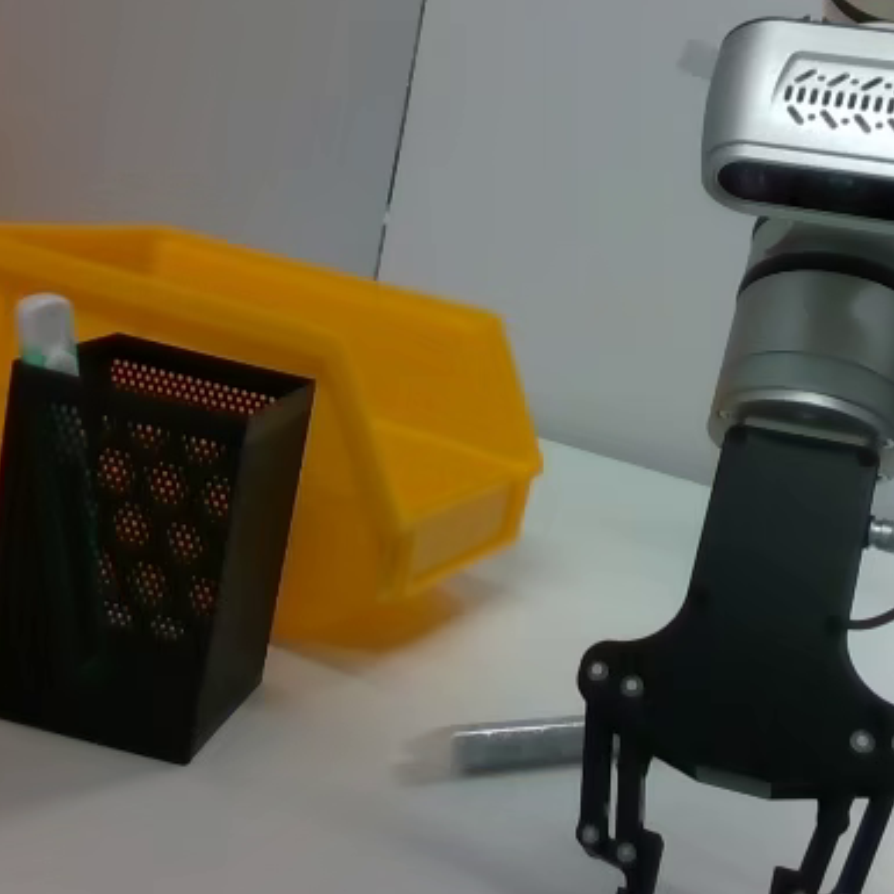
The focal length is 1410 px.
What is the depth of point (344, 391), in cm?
50.1
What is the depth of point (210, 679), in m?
0.433
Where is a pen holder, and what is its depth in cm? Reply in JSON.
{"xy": [149, 470], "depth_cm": 41.2}
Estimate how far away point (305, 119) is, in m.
0.889
